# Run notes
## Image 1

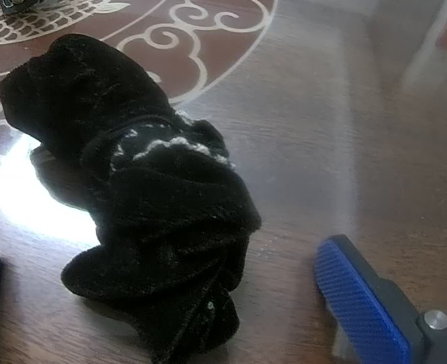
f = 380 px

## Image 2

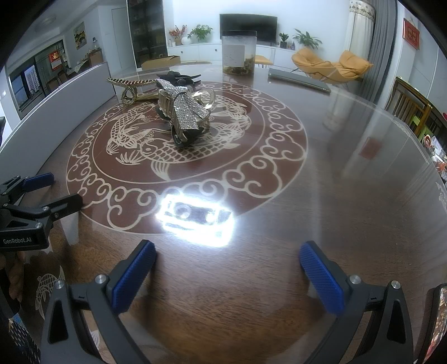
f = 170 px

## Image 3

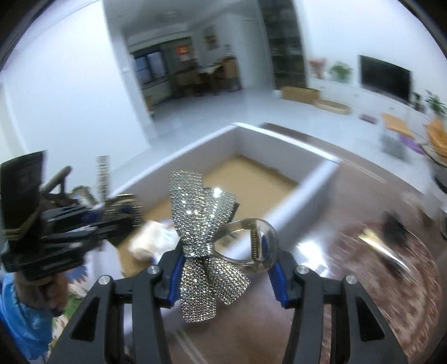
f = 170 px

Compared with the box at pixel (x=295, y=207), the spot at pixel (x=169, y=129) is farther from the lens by 240.6 centimetres.
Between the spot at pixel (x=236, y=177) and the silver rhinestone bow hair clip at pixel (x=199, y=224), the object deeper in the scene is the spot at pixel (x=236, y=177).
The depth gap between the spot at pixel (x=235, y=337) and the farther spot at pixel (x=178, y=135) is 212.7 centimetres.
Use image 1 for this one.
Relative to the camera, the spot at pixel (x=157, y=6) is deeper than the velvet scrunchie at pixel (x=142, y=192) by 8.9 centimetres.
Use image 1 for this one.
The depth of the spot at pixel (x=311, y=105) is 16.6 centimetres.
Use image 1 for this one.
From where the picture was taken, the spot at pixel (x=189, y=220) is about 9.9 centimetres away.
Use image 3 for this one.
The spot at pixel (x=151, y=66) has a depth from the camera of 379.9 centimetres.
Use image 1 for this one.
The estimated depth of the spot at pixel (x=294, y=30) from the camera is 19.1 centimetres.
